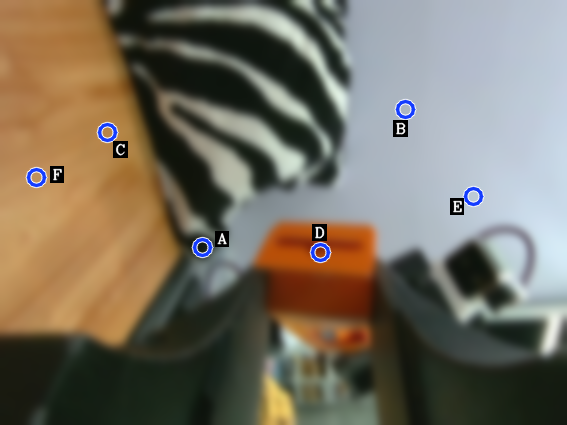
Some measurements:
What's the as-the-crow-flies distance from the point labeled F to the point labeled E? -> 28.4 inches
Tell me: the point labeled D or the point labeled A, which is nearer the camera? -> The point labeled D
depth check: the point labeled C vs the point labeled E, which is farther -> The point labeled E
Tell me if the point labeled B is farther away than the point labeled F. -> Yes
